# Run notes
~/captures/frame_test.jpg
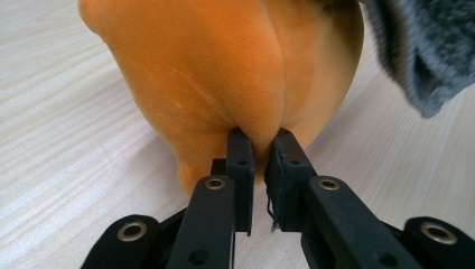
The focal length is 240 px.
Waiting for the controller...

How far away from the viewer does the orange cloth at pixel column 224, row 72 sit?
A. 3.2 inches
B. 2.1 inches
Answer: A. 3.2 inches
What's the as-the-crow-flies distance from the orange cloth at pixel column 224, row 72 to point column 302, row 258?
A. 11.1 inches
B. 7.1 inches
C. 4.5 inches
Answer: C. 4.5 inches
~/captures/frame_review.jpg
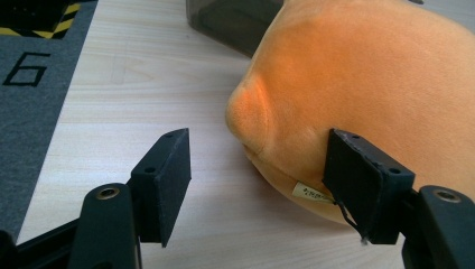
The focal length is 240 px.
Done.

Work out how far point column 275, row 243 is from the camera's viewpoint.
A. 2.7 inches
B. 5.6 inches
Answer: B. 5.6 inches
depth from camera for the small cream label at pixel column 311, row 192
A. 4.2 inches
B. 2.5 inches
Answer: A. 4.2 inches
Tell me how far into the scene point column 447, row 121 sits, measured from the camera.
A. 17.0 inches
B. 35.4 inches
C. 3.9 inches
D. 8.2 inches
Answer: C. 3.9 inches
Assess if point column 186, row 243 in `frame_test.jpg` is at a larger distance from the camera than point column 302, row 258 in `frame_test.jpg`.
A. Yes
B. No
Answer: B. No
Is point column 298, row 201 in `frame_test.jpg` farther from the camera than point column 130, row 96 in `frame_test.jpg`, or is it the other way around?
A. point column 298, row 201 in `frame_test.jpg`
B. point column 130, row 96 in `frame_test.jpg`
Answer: B. point column 130, row 96 in `frame_test.jpg`
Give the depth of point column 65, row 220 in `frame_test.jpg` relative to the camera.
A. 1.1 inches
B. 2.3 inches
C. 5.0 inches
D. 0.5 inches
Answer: C. 5.0 inches
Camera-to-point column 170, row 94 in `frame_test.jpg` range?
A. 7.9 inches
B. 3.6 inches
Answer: B. 3.6 inches
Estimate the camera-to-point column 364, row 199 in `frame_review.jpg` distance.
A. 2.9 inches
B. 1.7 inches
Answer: A. 2.9 inches
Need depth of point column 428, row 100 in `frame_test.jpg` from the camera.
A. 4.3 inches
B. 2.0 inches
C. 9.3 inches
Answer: A. 4.3 inches
